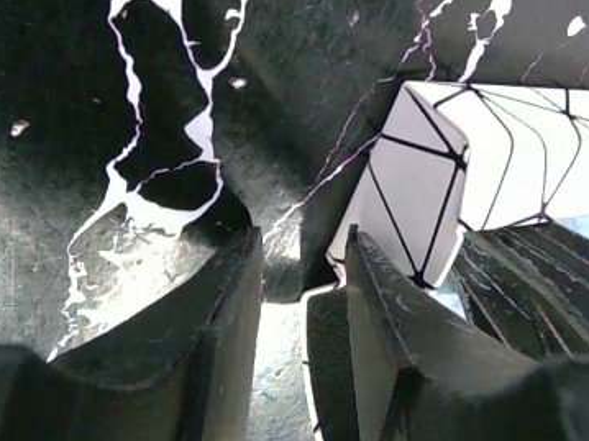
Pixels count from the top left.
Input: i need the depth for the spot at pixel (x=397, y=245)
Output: ~14.4 cm.
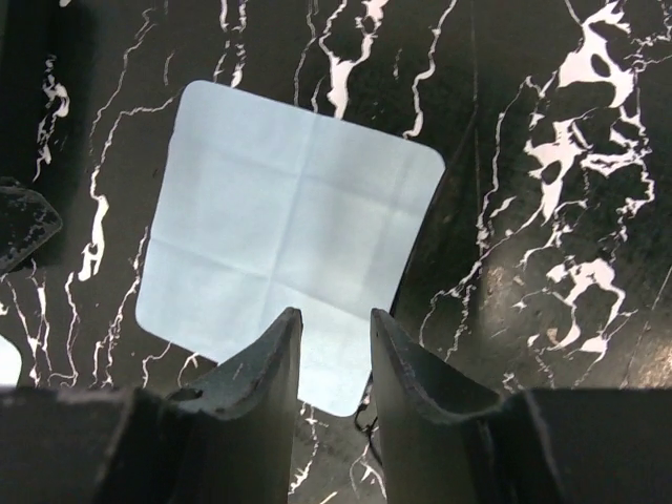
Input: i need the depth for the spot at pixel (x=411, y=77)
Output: ~17.6 cm.
